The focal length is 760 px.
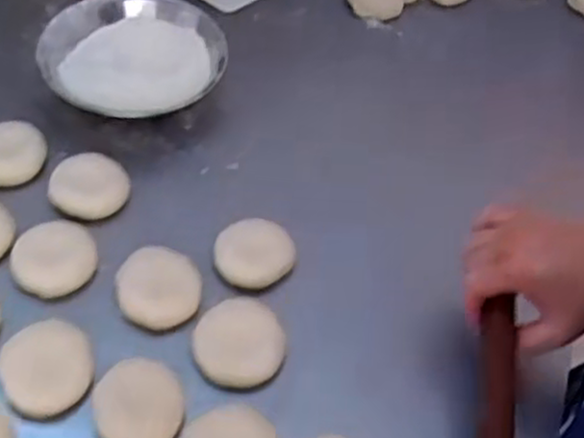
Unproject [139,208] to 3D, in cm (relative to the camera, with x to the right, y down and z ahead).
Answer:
(-14.4, -1.0, 70.6)

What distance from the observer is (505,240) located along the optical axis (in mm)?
611

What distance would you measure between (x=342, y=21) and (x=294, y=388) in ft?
1.592

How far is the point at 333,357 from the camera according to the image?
650mm

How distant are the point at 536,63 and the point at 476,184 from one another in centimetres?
17.5

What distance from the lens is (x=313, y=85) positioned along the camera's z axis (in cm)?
90.9

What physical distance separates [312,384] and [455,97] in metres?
0.489

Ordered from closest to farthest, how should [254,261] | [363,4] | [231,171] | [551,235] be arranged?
1. [551,235]
2. [254,261]
3. [231,171]
4. [363,4]

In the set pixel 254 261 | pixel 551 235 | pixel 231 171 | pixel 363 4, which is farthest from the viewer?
pixel 363 4

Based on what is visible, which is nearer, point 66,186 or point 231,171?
point 66,186

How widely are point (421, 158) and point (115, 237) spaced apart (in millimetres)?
439

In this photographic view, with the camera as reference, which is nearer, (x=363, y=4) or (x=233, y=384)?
(x=233, y=384)

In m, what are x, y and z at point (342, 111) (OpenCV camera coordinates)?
(0.061, -0.134, 0.933)

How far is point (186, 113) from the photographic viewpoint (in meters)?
0.776

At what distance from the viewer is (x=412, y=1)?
0.948m

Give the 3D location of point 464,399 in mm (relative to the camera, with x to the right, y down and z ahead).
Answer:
(145, 150, 674)

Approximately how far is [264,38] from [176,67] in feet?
0.440

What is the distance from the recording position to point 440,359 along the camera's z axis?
0.707 m

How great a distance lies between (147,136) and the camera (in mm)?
749

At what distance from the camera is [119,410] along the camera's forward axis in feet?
1.865

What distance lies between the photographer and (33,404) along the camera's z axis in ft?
1.883

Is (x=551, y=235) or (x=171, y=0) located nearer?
(x=551, y=235)

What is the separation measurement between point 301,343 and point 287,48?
0.399m
